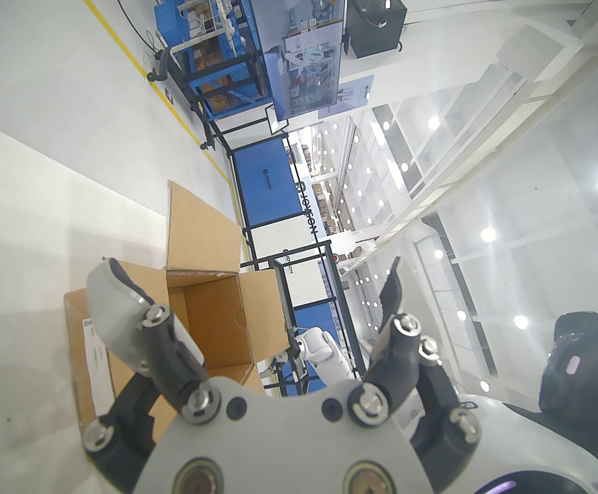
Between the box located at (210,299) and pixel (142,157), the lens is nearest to the box located at (210,299).
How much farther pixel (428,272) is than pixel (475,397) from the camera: four hundred ninety-one centimetres.
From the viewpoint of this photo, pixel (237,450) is five centimetres away.
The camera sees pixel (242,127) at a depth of three hundred thirty centimetres.
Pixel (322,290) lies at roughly three hundred twenty-seven centimetres from the camera.
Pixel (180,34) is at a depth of two hundred nineteen centimetres.
